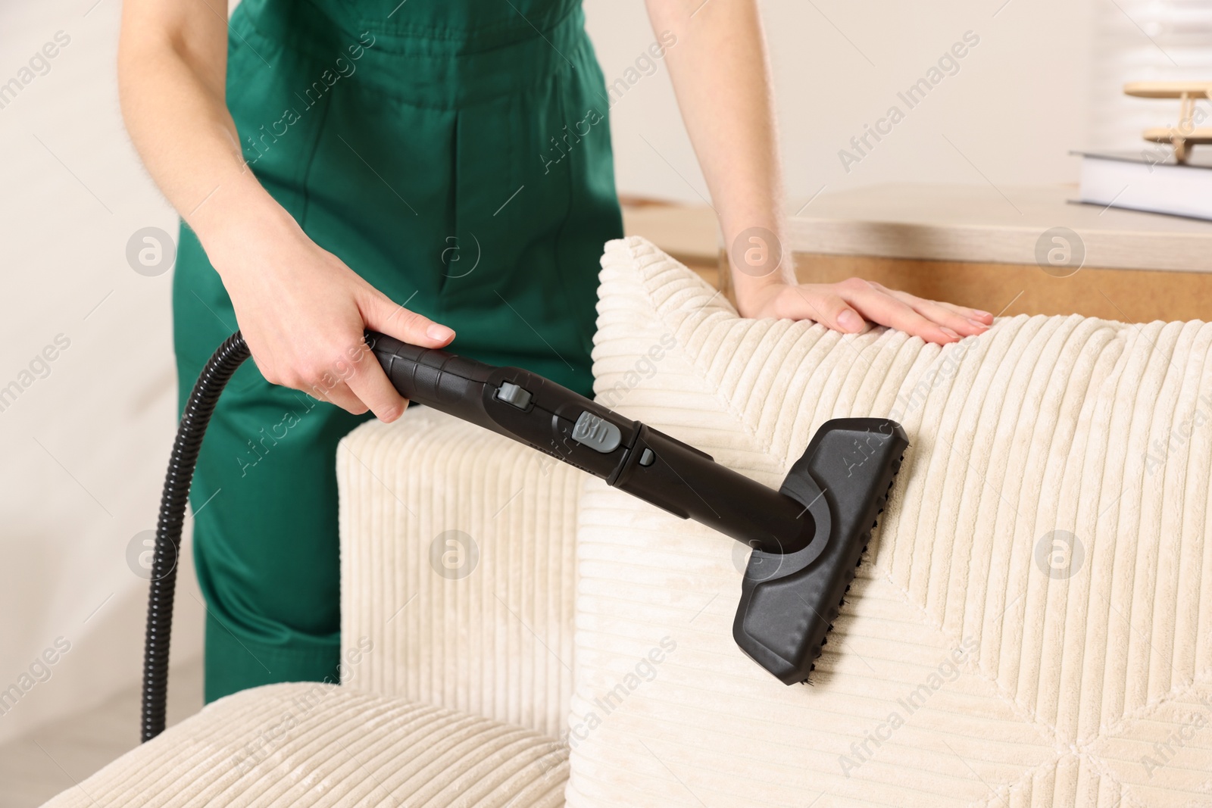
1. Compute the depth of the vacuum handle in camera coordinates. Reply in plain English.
Estimated at 93.8 centimetres.
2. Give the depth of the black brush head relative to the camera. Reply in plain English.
Roughly 94.6 centimetres.
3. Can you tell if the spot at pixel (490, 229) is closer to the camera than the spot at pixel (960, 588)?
No.
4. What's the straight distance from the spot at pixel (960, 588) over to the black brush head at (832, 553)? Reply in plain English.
roughly 8.2 centimetres
